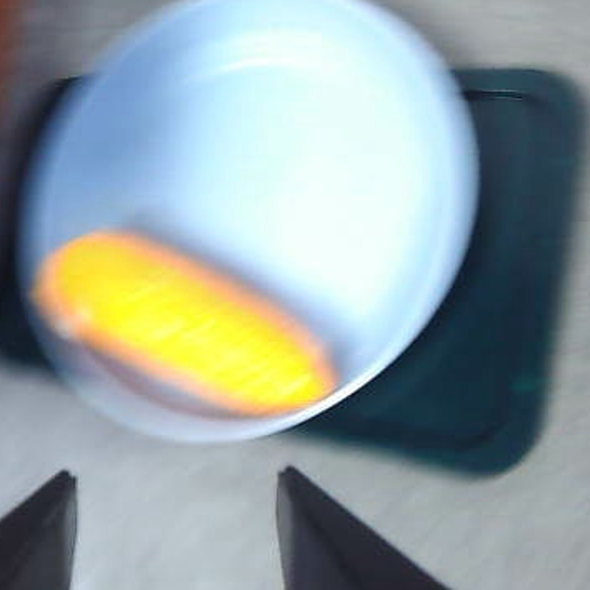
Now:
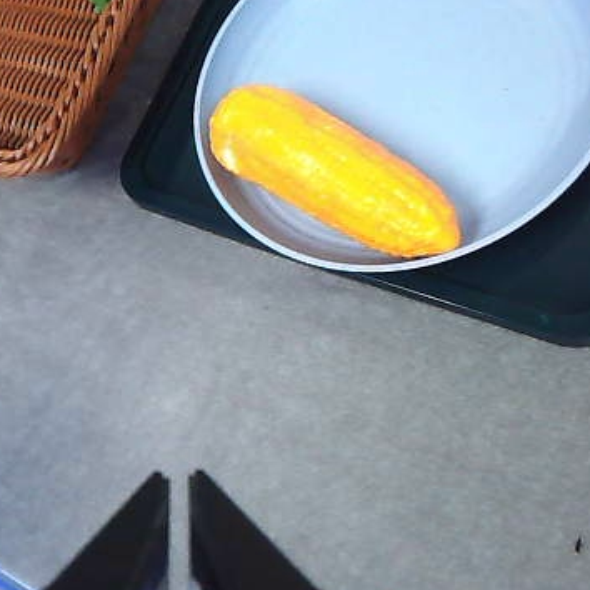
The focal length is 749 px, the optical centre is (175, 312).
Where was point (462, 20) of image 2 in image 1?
[298, 114]
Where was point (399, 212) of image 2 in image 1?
[256, 370]
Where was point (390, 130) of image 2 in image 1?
[246, 251]
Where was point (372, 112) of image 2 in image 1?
[224, 232]
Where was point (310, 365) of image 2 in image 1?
[210, 537]
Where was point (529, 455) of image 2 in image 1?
out of view
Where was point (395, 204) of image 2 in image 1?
[250, 361]
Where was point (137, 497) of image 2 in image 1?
on the gripper
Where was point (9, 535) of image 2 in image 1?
out of view
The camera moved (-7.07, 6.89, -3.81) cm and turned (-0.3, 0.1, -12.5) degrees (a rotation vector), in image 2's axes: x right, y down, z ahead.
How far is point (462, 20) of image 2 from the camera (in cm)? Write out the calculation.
Match in image 1: (298, 114)
Lens distortion: small
With the camera's turn undone = (298, 114) rotated by (0.3, -0.1, 12.5) degrees = (337, 141)
Parallax in x = 337 − 462 = -125 px
Pixels from centre = 337 − 175 = 162 px
Depth = (focal length × move right − pixels from centre × move ahead) / parallax = (749 × (-7.07) − 162 × (-3.81)) / (-125) = (-5295.43 − (-617.22)) / (-125) = -4678.21 / (-125) = 37.4 cm
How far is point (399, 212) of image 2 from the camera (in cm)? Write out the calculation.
Match in image 1: (256, 370)
Lens distortion: small
With the camera's turn undone = (256, 370) rotated by (0.3, -0.1, 12.5) degrees = (241, 382)
Parallax in y = 382 − 212 = 170 px
Pixels from centre = 382 − 312 = 70 px
Depth = (focal length × move down − pixels from centre × move ahead) / parallax = (749 × 6.89 − 70 × (-3.81)) / 170 = (5160.61 − (-266.7)) / 170 = 5427.31 / 170 = 31.9 cm
